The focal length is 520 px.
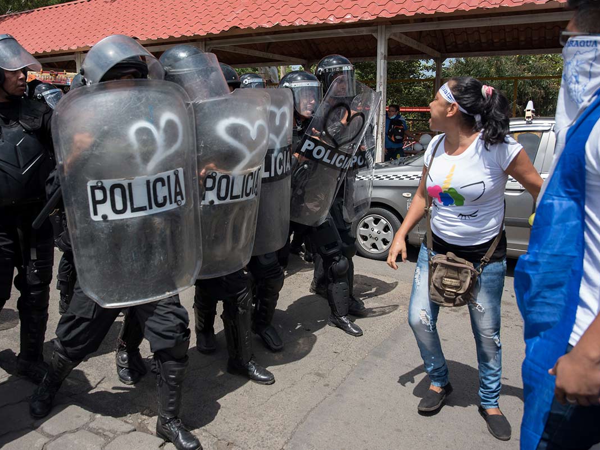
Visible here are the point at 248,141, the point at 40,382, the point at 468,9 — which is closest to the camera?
the point at 248,141

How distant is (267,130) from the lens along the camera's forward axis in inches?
105

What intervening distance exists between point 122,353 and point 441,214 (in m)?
2.12

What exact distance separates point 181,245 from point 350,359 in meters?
1.72

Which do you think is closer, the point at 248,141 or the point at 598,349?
the point at 598,349

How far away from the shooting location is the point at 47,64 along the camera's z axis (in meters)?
14.5

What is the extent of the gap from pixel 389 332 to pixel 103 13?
11333 millimetres

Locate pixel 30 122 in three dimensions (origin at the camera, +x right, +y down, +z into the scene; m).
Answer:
(-1.48, -0.56, 2.87)

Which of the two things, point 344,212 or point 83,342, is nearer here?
point 83,342

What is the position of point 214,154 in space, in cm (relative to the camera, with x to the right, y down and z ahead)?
(-41, -34, 248)

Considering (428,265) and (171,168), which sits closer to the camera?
(171,168)

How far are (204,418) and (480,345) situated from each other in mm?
1519

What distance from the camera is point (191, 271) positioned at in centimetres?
239

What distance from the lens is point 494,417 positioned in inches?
107

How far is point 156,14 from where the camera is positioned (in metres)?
10.8

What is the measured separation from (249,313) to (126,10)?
10692 millimetres

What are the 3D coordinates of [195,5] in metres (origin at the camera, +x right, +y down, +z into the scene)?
(-2.12, -4.46, 10.61)

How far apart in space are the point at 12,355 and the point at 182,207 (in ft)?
7.15

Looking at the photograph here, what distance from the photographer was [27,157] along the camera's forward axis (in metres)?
2.87

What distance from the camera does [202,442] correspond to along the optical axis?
103 inches

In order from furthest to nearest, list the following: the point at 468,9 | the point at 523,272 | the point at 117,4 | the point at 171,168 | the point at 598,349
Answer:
the point at 117,4, the point at 468,9, the point at 171,168, the point at 523,272, the point at 598,349

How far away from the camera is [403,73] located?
21502 millimetres

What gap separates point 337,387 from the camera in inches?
125
